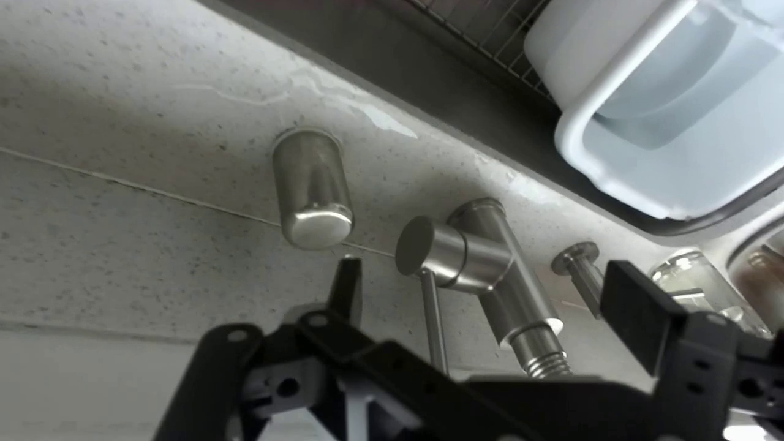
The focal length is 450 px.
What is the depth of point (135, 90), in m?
0.238
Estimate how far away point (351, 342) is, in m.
0.102
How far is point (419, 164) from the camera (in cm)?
33.0
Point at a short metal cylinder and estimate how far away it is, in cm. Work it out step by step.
Location: (314, 193)
Opposite edges: (277, 193), (346, 183)
Size in pixels = √((346 − 277)² + (193 − 183)²) = 70 px
Physical size ≈ 4.0 cm
Depth = focal length × physical size / size in pixels = 450 × 4.0 / 70 = 25.7 cm
